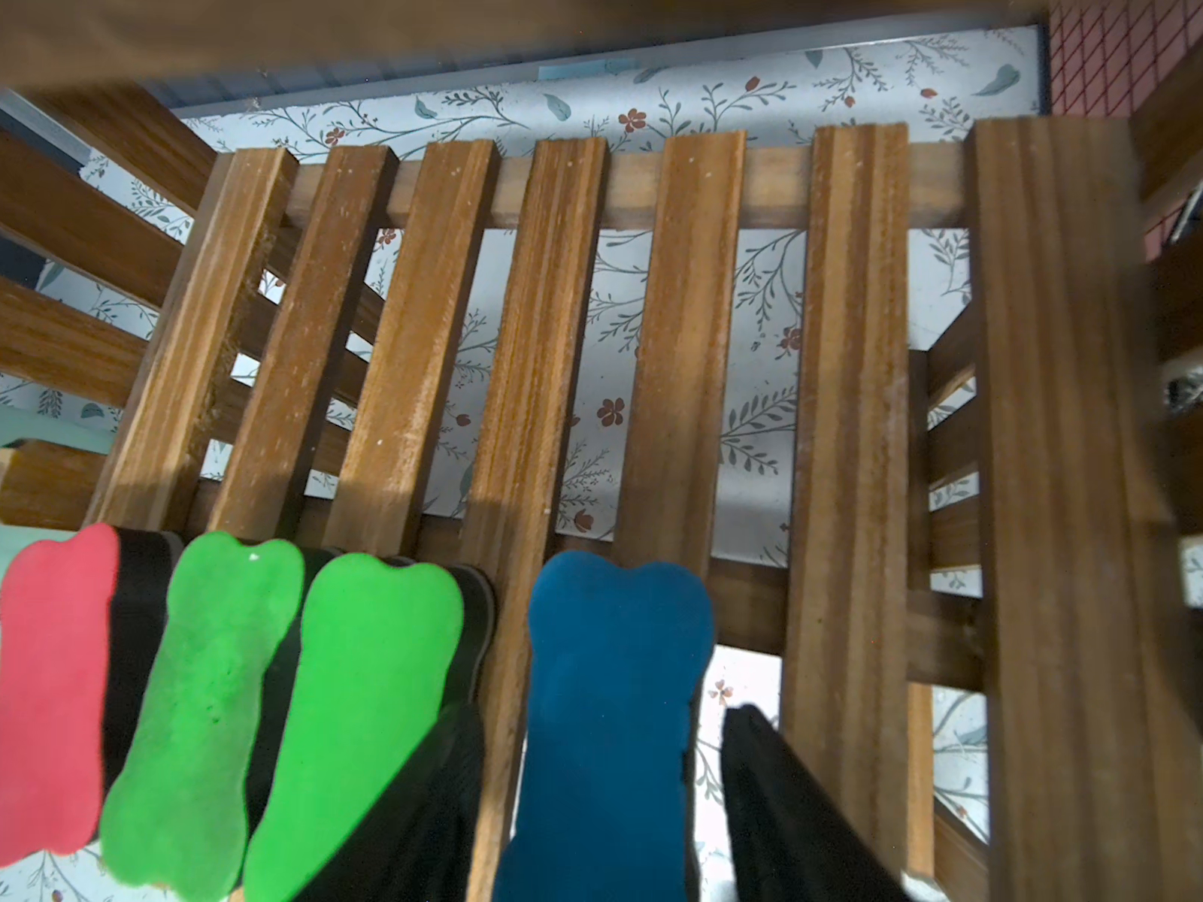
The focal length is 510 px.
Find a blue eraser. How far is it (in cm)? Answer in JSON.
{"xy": [615, 664], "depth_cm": 9.1}
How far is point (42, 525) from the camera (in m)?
0.150
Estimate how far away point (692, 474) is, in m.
0.123
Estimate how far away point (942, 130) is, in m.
0.296
